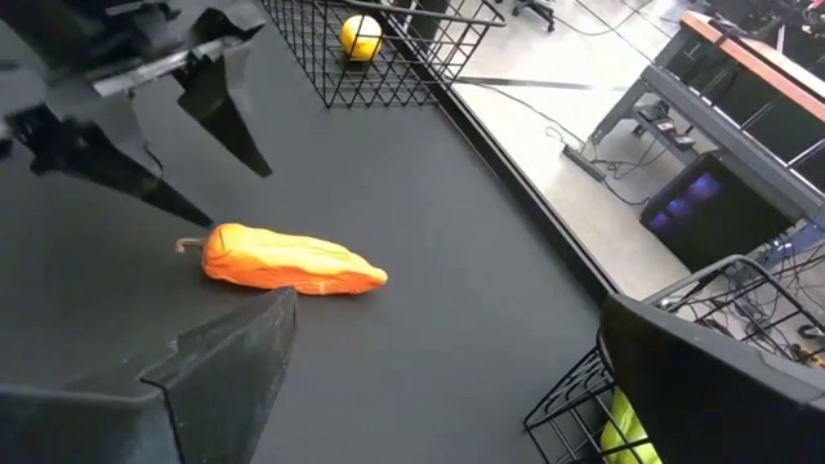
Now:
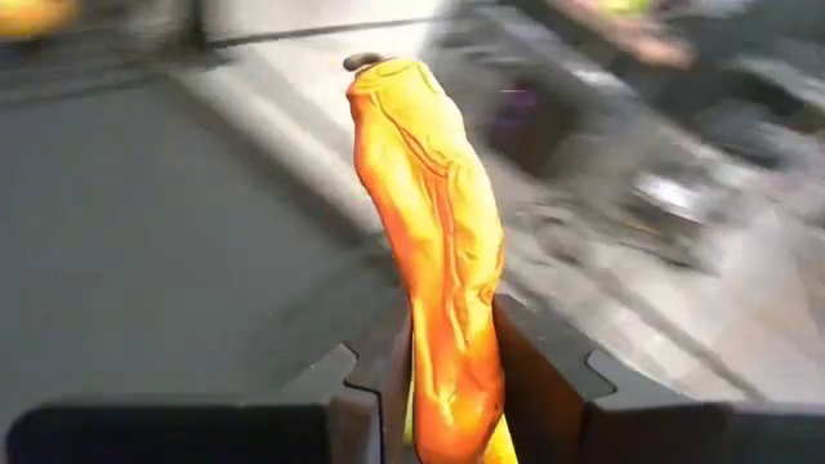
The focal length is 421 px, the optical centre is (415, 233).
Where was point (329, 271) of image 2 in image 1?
[557, 298]
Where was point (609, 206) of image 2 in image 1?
[783, 325]
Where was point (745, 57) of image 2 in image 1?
out of view
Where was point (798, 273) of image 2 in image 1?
out of view
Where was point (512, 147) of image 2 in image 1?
[675, 230]
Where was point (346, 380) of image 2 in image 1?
on the gripper
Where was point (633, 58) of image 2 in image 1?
out of view
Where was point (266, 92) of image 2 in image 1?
hidden
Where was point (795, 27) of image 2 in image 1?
out of view
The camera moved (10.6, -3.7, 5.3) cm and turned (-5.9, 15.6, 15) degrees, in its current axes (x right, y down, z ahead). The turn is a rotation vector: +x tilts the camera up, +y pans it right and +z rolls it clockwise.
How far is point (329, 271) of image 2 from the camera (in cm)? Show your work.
Same point in image 1: (557, 298)
Lens distortion: small
Without the rotation = (557, 298) rotated by (5.9, -15.6, -15) degrees = (444, 230)
Disparity in x = 444 - 329 = 115 px
Pixels from centre = 444 - 415 = 29 px
Depth = (focal length · move right - pixels from centre · move ahead) / disparity = (421 · 10.6 - 29 · 5.3) / 115 = (4462.6 - 153.7) / 115 = 4308.9 / 115 = 37.5 cm
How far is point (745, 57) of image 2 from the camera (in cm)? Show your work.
Same point in image 1: out of view, so can't triangulate
Depth by eye ≈ 237.3 cm
